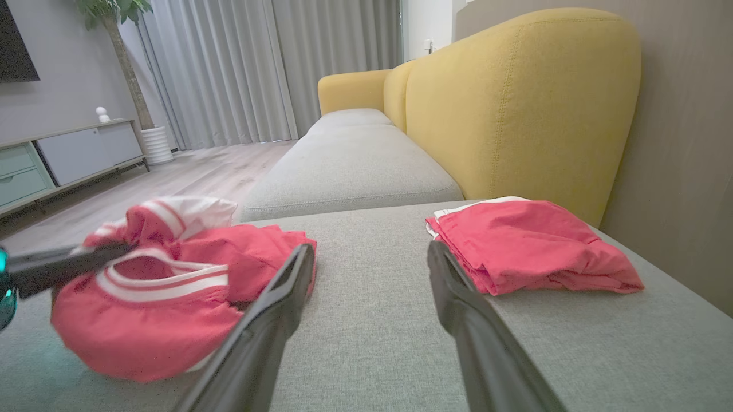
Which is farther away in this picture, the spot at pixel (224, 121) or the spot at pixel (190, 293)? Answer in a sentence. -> Depth comparison of the spot at pixel (224, 121) and the spot at pixel (190, 293): the farther is the spot at pixel (224, 121).
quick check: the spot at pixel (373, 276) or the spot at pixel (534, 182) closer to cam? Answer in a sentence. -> Comparing the spot at pixel (373, 276) with the spot at pixel (534, 182), the nearer to the camera is the spot at pixel (373, 276).
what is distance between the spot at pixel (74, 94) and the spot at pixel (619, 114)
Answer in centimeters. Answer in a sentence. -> The distance separating the spot at pixel (74, 94) and the spot at pixel (619, 114) is roughly 363.0 cm.
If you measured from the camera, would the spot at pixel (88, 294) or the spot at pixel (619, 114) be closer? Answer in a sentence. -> Depth-wise, of the spot at pixel (88, 294) and the spot at pixel (619, 114), the nearer is the spot at pixel (88, 294).
